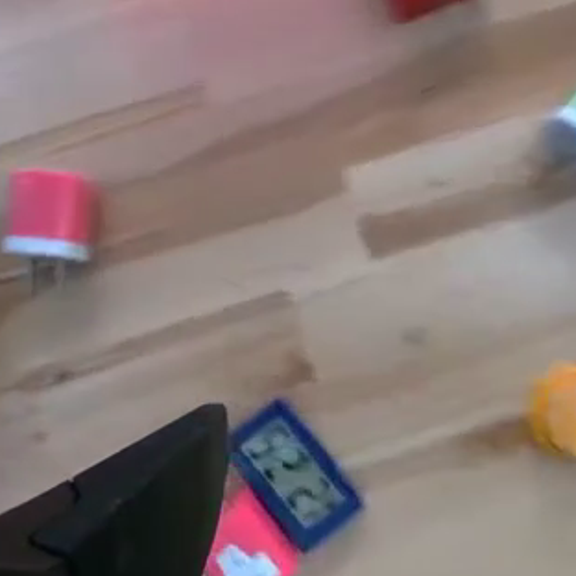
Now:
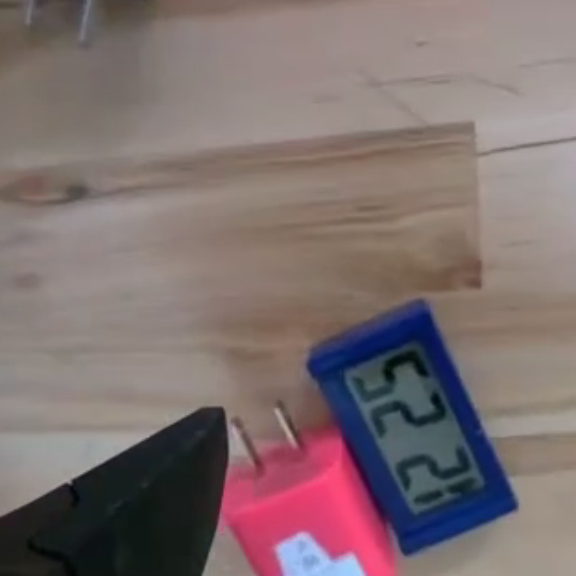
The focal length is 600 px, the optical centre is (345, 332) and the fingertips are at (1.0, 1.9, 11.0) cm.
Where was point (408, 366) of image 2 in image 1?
[279, 435]
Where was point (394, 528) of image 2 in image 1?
[290, 536]
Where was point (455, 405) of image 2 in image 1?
[313, 453]
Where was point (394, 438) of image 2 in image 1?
[280, 479]
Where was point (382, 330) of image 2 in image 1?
[259, 417]
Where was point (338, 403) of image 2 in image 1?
[241, 465]
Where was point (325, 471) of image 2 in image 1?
[239, 505]
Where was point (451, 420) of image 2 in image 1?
[312, 462]
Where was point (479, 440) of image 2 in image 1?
[333, 471]
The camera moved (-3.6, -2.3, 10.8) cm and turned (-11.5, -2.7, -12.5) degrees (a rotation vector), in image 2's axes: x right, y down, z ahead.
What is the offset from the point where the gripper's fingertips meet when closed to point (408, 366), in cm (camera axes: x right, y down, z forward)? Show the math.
Same point in image 1: (279, 435)
Lens distortion: small
Without the rotation = (279, 435) rotated by (11.5, 2.7, 12.5) degrees = (301, 301)
Parallax in x = 301 - 408 = -107 px
Pixels from centre = 301 - 345 = -44 px
Depth = (focal length · move right - pixels from centre · move ahead) / parallax = (600 · (-3.6) - (-44) · 10.8) / (-107) = (-2160 - (-475.2)) / (-107) = -1684.8 / (-107) = 15.7 cm
Right of the camera = (x - centre x) · depth / focal length = (408 - 345) · 15.7 / 600 = 1.6 cm
Down from the camera = (y - centre y) · depth / focal length = (366 - 332) · 15.7 / 600 = 0.9 cm
Offset = (right, down, depth) - fingertips = (1.6, 0.9, 15.7) - (1.0, 1.9, 11.0) = (0.6, -1.0, 4.7) cm
Between the fingers? no
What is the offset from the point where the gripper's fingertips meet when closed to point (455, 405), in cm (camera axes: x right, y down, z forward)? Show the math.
Same point in image 1: (313, 453)
Lens distortion: small
Without the rotation = (313, 453) rotated by (11.5, 2.7, 12.5) degrees = (330, 325)
Parallax in x = 330 - 455 = -125 px
Pixels from centre = 330 - 345 = -15 px
Depth = (focal length · move right - pixels from centre · move ahead) / parallax = (600 · (-3.6) - (-15) · 10.8) / (-125) = (-2160 - (-162)) / (-125) = -1998 / (-125) = 16.0 cm
Right of the camera = (x - centre x) · depth / focal length = (455 - 345) · 16.0 / 600 = 2.9 cm
Down from the camera = (y - centre y) · depth / focal length = (405 - 332) · 16.0 / 600 = 1.9 cm
Offset = (right, down, depth) - fingertips = (2.9, 1.9, 16.0) - (1.0, 1.9, 11.0) = (1.9, 0.0, 5.0) cm
Between the fingers? no
